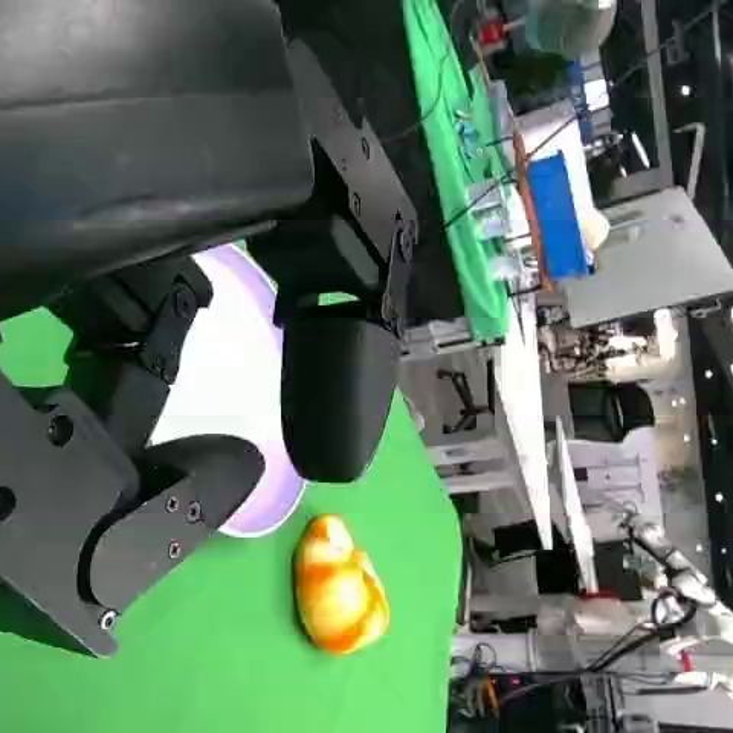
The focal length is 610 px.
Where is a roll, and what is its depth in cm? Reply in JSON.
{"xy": [342, 587], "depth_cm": 44.1}
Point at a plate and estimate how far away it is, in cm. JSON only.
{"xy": [235, 382], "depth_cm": 42.1}
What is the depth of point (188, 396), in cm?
36.9
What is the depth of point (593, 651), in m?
1.86
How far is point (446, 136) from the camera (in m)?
0.91
